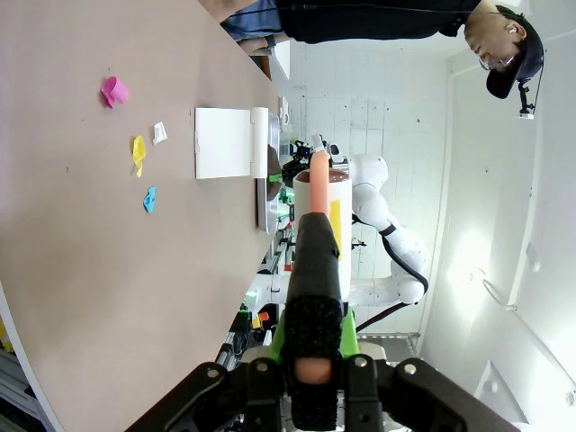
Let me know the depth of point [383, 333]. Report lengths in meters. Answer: 4.580 meters
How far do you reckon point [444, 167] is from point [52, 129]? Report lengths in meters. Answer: 4.156 meters
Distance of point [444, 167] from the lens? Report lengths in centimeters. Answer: 371.8 centimeters
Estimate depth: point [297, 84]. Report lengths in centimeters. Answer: 374.5 centimeters
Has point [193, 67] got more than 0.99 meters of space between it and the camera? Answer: no
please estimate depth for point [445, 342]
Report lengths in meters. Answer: 3.511 meters
